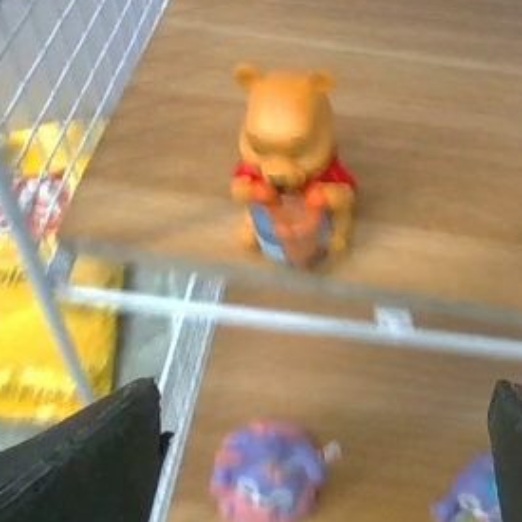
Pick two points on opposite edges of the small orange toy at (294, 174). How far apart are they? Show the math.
Actual size ~ 4.9 cm
Opposite edges: (291, 264), (298, 73)
Apparent size = sqrt((298 - 291)**2 + (264 - 73)**2) = 191 px
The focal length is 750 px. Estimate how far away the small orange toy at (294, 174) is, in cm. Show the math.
Depth = focal length * actual size / apparent size = 750 * 4.9 / 191 = 19.2 cm
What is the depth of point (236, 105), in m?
0.240
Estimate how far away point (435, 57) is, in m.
0.260
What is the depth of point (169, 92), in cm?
24.2
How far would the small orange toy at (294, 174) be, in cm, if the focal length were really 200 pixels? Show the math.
Depth = focal length * actual size / apparent size = 200 * 4.9 / 191 = 5.1 cm
